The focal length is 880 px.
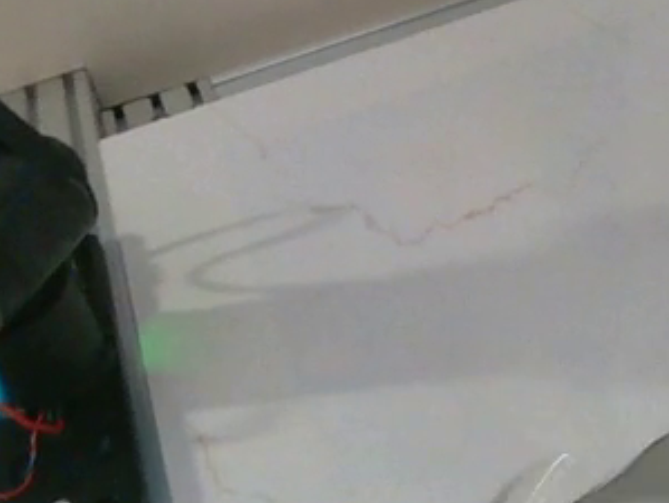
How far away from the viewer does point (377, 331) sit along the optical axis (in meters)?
0.443

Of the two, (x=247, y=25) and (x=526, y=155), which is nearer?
(x=526, y=155)

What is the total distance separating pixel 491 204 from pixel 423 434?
0.504ft

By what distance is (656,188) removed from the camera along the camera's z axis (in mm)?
479

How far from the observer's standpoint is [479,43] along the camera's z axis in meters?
0.615

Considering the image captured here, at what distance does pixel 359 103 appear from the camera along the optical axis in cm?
58.9

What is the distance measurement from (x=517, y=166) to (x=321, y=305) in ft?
0.483

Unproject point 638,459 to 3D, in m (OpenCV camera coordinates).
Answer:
(0.127, 0.086, 0.368)

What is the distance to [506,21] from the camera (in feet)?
2.070

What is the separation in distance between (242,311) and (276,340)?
30 millimetres

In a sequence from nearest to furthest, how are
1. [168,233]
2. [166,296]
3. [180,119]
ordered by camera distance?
[166,296] < [168,233] < [180,119]

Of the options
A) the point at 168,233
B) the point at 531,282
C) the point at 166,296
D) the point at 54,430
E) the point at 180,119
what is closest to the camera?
the point at 54,430

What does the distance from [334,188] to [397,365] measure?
5.59 inches

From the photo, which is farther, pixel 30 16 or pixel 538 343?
pixel 30 16

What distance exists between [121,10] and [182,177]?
182 millimetres

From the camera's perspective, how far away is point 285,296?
0.473m

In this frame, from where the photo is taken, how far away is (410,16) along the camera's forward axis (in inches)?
27.28

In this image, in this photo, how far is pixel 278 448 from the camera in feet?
1.328

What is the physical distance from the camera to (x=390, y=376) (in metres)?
0.422

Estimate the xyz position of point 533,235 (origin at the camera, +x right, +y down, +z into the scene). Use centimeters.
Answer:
(10.7, -0.9, 47.1)

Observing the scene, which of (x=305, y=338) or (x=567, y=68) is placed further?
(x=567, y=68)

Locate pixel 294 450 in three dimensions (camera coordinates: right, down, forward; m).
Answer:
(-0.018, 0.089, 0.403)

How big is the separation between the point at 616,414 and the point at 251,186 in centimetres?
26.2
